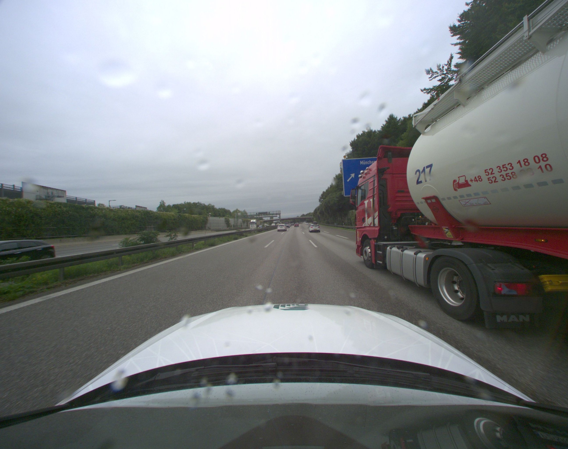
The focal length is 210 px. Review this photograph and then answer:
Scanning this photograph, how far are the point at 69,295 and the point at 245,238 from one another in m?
18.8

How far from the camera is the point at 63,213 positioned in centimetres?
2495

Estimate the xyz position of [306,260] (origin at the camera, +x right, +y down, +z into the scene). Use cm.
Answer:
(78, 151, 876)

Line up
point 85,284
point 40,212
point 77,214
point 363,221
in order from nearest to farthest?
point 85,284
point 363,221
point 40,212
point 77,214

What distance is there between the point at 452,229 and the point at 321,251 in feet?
25.7

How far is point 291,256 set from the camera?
10074mm

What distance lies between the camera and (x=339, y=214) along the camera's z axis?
60.7 metres

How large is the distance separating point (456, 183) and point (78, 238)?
3508 cm

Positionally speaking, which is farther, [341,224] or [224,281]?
[341,224]

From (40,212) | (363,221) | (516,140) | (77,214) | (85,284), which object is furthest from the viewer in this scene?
(77,214)

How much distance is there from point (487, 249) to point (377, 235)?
2.54 m

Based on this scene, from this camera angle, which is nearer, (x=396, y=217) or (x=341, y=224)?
(x=396, y=217)

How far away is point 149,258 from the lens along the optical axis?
9341 mm

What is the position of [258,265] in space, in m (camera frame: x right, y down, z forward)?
(-1.09, 1.56, 7.93)

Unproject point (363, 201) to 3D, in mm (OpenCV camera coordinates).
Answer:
(2704, -766, 7595)

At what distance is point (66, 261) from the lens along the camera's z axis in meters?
5.76

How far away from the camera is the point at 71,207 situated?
86.1ft

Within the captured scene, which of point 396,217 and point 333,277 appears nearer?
point 396,217

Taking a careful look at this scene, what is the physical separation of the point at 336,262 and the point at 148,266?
23.4ft

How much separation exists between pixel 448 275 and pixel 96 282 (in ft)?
27.3

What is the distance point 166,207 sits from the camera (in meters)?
76.1

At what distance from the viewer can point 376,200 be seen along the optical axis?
642 cm

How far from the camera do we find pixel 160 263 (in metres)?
8.54
